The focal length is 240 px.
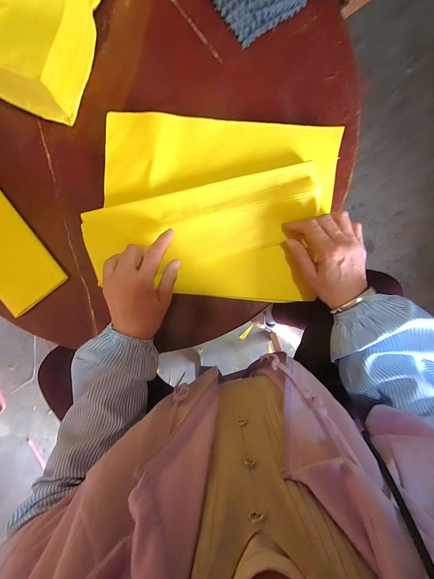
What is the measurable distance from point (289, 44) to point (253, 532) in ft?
1.959

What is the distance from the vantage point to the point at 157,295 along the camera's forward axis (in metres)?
0.338

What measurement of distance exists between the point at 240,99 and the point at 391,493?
50.1cm

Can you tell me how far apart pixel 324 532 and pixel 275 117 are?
49.3cm

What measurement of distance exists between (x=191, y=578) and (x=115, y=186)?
430mm

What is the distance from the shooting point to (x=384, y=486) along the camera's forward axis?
171mm

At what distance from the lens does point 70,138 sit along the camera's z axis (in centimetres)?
38.8

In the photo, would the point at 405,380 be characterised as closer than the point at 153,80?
Yes

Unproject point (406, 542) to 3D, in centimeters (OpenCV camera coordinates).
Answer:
(11.0, 14.7, 13.9)

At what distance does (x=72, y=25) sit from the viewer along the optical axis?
1.009 feet

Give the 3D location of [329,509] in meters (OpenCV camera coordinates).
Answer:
(0.079, 0.155, 0.169)

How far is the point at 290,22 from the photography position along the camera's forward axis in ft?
1.218

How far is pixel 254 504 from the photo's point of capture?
0.181m

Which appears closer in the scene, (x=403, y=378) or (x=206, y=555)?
(x=206, y=555)

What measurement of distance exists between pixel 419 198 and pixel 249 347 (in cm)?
80.5

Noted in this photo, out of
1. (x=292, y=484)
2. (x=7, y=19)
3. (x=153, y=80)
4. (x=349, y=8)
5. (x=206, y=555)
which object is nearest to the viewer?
(x=206, y=555)

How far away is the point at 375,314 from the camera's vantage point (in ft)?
0.983

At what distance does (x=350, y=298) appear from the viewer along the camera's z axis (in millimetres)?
321

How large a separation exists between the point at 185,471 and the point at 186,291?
9.27 inches

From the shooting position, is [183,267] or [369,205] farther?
[369,205]

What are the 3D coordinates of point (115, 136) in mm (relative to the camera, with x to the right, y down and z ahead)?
(-154, -233, 366)

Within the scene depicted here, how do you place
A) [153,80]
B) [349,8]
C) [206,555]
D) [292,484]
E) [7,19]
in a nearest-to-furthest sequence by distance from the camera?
1. [206,555]
2. [292,484]
3. [7,19]
4. [153,80]
5. [349,8]

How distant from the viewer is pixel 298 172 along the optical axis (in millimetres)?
359
